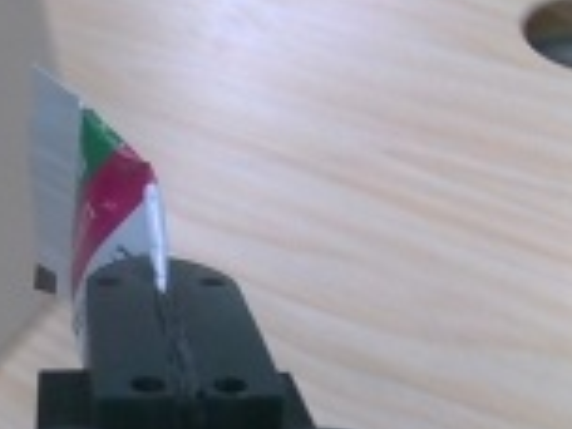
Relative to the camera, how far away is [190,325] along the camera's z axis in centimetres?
9.3

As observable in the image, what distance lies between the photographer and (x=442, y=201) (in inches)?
10.66

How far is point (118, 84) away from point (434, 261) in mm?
135

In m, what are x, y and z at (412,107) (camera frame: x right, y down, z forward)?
(0.040, -0.036, 0.302)

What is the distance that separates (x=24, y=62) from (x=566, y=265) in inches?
6.35

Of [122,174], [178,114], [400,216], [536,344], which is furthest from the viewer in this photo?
[178,114]

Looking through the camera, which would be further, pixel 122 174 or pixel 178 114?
pixel 178 114

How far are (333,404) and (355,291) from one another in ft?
0.127

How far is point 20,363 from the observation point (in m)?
0.220

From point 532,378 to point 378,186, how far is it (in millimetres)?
77

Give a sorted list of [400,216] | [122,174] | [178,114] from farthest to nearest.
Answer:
[178,114], [400,216], [122,174]

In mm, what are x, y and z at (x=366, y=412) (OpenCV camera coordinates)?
(20, 51, 217)

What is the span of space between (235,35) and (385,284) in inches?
5.17

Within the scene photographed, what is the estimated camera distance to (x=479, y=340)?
23.5cm

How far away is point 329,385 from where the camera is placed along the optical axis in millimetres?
223

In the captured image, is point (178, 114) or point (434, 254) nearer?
point (434, 254)

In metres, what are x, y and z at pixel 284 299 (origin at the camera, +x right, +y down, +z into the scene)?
(-0.001, 0.025, 0.242)

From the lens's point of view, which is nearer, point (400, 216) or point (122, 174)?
point (122, 174)

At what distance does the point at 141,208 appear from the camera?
121 mm

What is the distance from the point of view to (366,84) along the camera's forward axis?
0.310 meters

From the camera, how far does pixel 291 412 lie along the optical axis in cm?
8.6

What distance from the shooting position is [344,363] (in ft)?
0.748

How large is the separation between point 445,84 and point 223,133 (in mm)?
79
